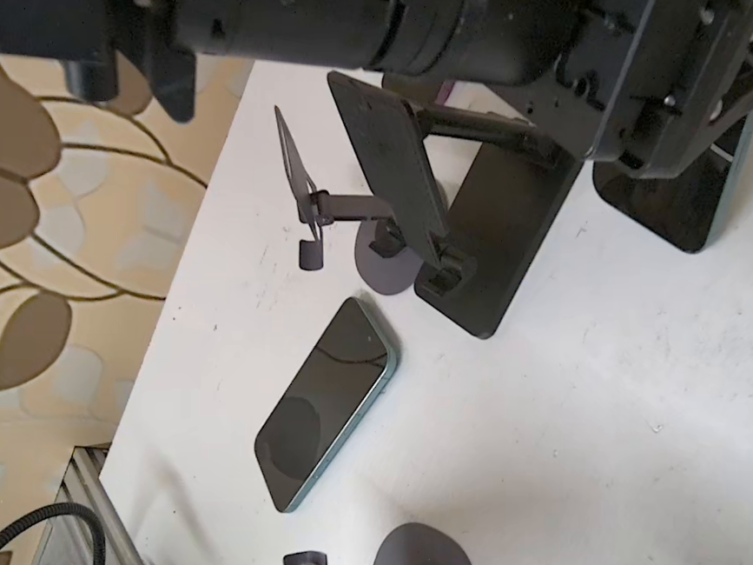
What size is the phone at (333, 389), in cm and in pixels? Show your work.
Actual span: about 14.6 cm
Edge pixels: (267, 486), (378, 323)
Span in the image = sqrt((378 - 267)^2 + (486 - 323)^2) = 197 px
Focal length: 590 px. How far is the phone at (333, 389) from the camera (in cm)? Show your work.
Distance = focal length * actual span / span in the image = 590 * 14.6 / 197 = 43.7 cm
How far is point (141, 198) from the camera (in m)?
0.634
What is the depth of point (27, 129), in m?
0.547
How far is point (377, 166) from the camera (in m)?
0.293
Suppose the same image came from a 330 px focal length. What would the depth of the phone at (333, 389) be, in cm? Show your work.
Distance = focal length * actual span / span in the image = 330 * 14.6 / 197 = 24.5 cm
